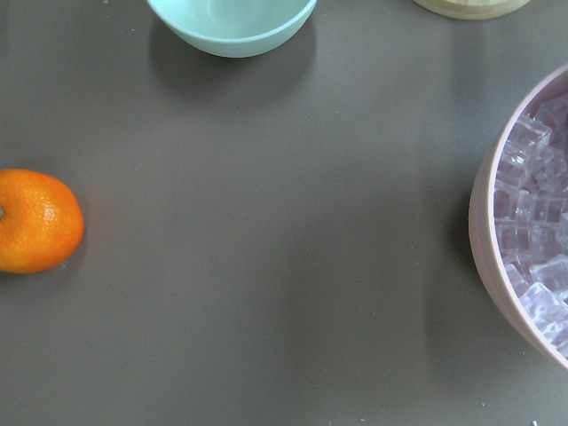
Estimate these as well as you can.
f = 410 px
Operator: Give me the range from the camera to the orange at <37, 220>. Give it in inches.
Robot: Close to 10.4 inches.
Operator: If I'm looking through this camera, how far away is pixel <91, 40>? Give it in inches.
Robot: Estimated at 13.4 inches.
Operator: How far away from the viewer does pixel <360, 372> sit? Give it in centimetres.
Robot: About 29.7 centimetres.
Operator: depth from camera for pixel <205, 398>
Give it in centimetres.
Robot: I'd estimate 29.5 centimetres.
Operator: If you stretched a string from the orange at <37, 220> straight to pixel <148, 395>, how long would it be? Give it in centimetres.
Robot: approx 14.4 centimetres
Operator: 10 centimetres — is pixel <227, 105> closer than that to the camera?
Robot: no
